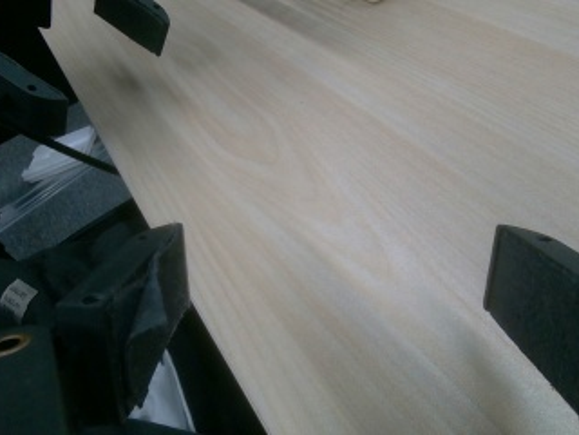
* **point x=284, y=156 distance from lens (metres):** 0.179
* **measured depth of point x=190, y=367 (metres):** 0.227
* **point x=455, y=96 observed depth (metres):** 0.171
